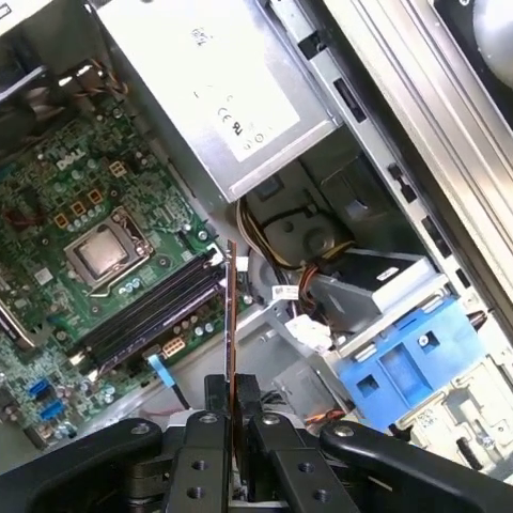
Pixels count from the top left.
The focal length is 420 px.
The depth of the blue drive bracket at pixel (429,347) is 24.6 cm.
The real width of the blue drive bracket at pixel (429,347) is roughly 4.4 cm.
